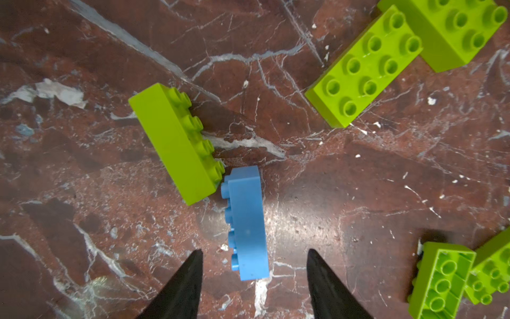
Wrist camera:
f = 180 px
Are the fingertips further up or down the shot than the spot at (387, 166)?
down
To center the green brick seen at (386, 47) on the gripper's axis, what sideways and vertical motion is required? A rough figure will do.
right 81 millimeters / up 96 millimeters
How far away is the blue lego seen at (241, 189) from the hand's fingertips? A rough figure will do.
36 millimeters
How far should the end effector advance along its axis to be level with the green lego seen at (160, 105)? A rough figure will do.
38 millimeters
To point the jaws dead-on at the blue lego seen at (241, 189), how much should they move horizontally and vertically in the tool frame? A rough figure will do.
left 6 millimeters / up 25 millimeters
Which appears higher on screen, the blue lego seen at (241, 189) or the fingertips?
the blue lego seen at (241, 189)
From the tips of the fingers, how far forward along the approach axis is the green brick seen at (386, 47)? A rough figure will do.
61 millimeters
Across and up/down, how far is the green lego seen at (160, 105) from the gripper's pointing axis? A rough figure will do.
left 49 millimeters / up 68 millimeters
